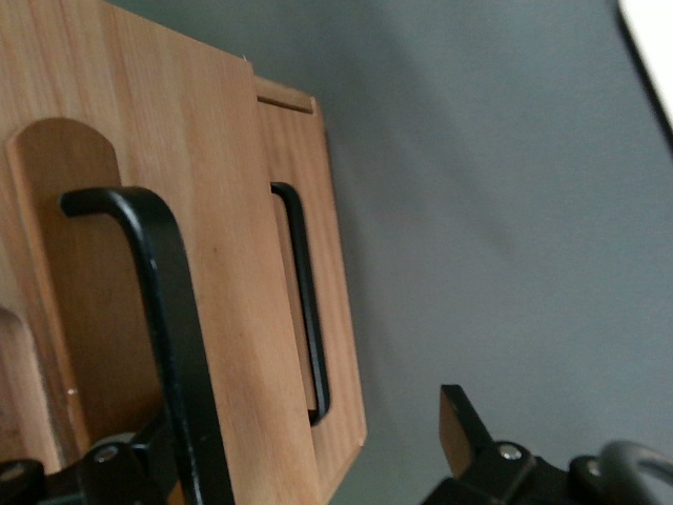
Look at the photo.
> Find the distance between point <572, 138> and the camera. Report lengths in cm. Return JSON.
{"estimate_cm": 28.9}
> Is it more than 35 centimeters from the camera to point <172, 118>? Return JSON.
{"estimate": false}
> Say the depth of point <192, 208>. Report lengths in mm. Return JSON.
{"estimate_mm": 174}
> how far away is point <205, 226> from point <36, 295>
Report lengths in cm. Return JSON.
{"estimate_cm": 7.3}
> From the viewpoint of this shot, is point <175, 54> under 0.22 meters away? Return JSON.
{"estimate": true}
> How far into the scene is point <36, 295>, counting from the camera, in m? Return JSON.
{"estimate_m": 0.116}
